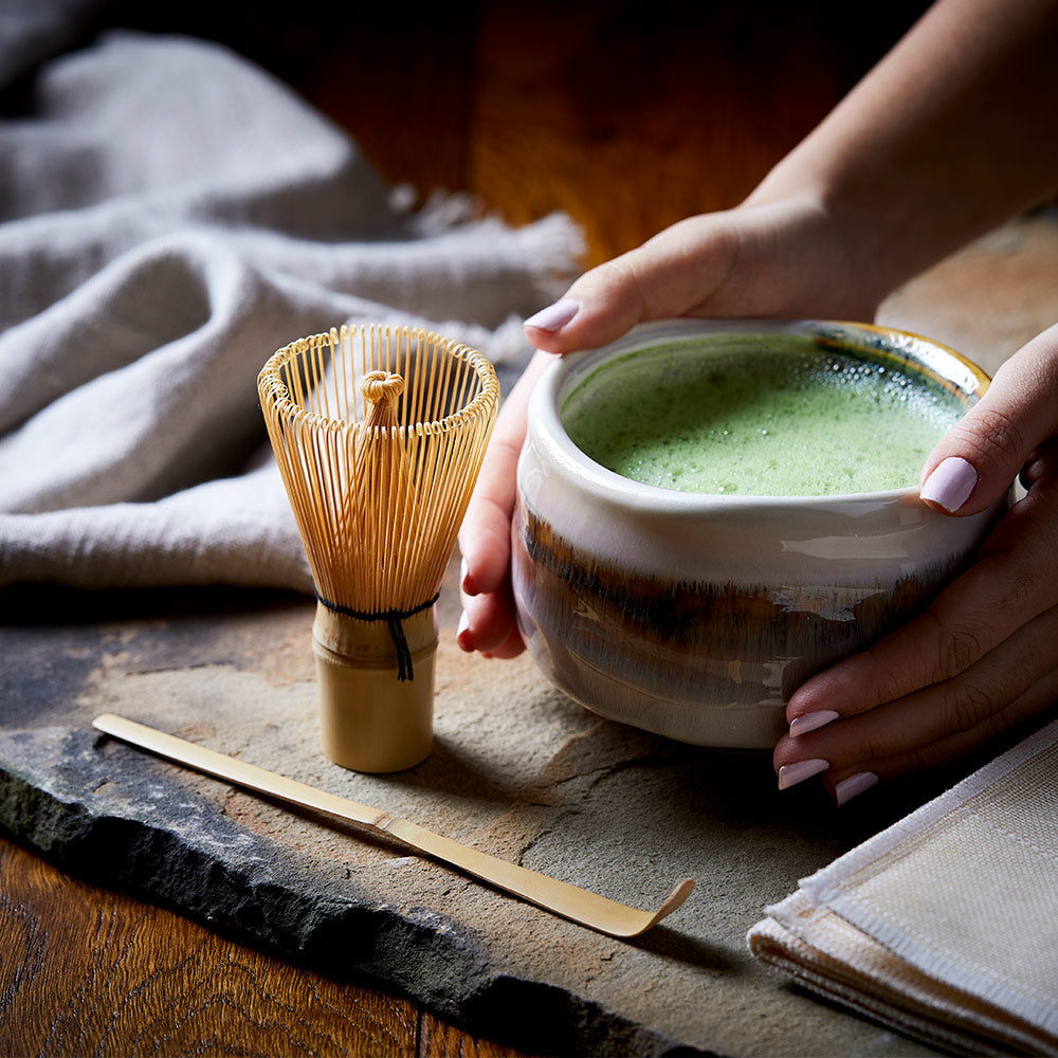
Okay, and how long is the bamboo whisk? Round it. Tell me briefly.
Answer: It's about 0.11m long.
i need the depth for the glazed ceramic bowl at (719,558)
Round it. Tell me briefly.
Answer: Depth: 0.48m.
What's the glazed ceramic bowl at (719,558)'s width? Round it. Tell me briefly.
Answer: 0.12m, roughly.
